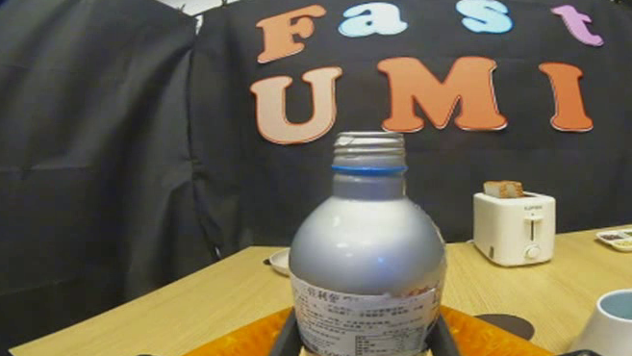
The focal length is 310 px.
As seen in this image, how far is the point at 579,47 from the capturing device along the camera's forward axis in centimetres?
68.1

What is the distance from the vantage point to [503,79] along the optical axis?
2.586ft

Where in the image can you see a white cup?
[629, 327]

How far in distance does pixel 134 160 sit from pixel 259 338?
1030 millimetres

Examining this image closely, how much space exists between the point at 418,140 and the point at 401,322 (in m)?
0.85

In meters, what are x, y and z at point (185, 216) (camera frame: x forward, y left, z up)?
(1.068, 0.478, -0.152)

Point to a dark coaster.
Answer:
(509, 324)

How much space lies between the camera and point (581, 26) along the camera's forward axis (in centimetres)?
66.6

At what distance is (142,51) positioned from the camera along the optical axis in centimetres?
97.0

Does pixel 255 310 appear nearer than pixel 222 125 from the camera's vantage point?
Yes

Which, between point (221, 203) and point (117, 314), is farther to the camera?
point (221, 203)

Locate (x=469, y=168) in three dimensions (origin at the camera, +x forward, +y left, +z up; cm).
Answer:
(83.5, -44.2, 3.6)

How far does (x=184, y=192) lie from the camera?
1077 millimetres

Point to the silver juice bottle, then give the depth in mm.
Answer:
(367,274), 96 mm

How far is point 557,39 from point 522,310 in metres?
0.98

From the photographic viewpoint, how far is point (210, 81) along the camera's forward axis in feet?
3.64

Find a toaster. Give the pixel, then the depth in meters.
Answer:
(514, 226), 0.491 meters

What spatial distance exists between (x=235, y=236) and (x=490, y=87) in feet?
3.37

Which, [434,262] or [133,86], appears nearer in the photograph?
[434,262]

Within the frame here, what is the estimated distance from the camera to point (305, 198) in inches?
39.78

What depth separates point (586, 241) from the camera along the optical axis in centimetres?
54.3
